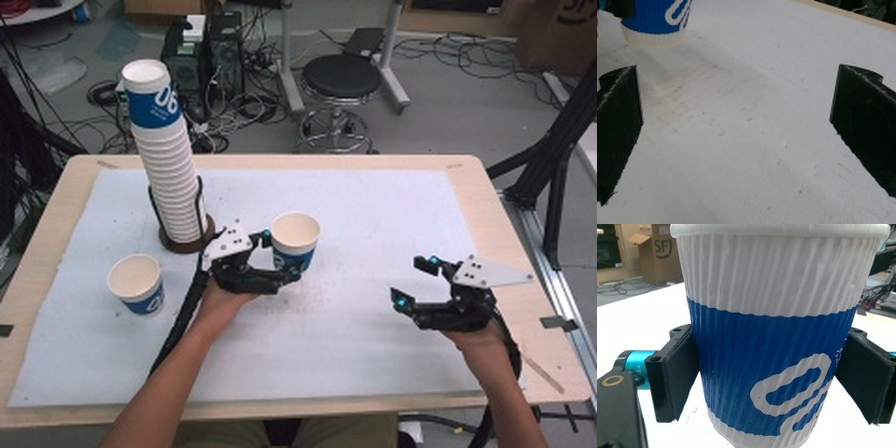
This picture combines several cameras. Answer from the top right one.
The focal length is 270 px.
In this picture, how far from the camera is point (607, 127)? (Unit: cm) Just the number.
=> 7.6
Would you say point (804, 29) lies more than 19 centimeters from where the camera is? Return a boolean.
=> true
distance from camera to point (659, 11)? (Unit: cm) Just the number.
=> 20.7
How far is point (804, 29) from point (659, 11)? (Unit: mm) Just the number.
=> 249
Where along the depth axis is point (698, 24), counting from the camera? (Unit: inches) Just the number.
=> 15.7
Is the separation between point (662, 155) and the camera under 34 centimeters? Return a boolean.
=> true
